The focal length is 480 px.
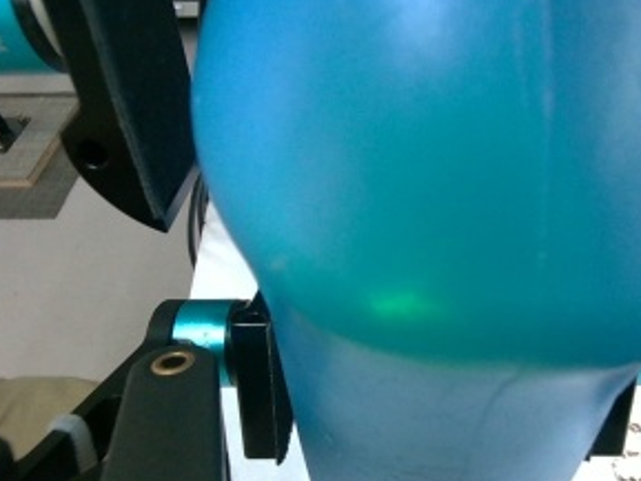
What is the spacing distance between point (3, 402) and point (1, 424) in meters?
0.022

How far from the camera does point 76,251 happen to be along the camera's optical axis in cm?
126.7

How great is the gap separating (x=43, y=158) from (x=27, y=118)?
0.234 m

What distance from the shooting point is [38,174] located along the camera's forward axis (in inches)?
57.88

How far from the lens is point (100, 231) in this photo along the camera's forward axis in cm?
130.8

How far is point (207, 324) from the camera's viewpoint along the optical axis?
8.8 centimetres

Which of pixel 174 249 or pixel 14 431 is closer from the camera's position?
pixel 14 431

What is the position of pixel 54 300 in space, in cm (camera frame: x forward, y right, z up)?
(117.3, -61.2, -13.9)

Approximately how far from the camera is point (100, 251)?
126.2cm

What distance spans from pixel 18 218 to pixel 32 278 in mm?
232

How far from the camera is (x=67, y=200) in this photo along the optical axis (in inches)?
54.84

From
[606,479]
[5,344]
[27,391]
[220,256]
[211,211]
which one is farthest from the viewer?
[5,344]

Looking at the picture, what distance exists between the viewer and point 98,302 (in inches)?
45.57

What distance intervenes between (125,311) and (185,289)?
5.39 inches

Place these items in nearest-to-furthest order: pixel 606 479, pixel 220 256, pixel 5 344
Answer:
1. pixel 606 479
2. pixel 220 256
3. pixel 5 344

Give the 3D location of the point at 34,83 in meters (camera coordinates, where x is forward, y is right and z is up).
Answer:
(1.798, -1.002, 0.556)

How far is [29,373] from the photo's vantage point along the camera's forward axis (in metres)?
1.058

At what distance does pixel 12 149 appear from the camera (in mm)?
1515

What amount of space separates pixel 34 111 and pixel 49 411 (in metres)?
1.536

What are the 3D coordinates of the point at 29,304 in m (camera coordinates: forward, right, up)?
(1.169, -0.664, -0.149)

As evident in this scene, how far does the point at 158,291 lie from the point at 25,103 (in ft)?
3.224

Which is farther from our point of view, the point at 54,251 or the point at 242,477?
the point at 54,251

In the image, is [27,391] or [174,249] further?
[174,249]
